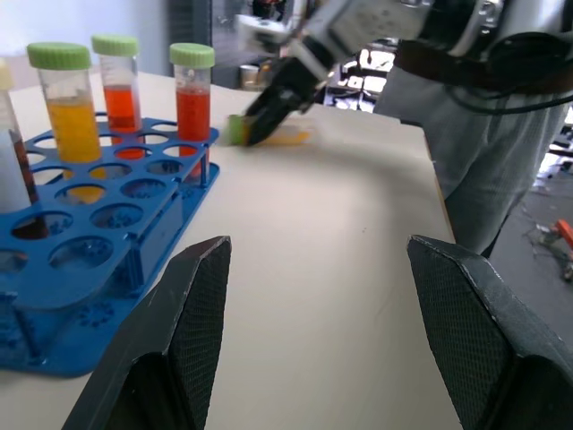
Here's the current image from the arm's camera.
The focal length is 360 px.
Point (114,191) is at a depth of 0.230 m.
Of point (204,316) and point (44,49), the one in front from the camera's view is point (204,316).
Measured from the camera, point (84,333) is 0.184 m away.
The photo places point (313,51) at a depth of 0.384 m.
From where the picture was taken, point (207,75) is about 0.306 m away.
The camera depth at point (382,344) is 0.207 m.
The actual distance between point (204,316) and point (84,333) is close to 0.145 m.
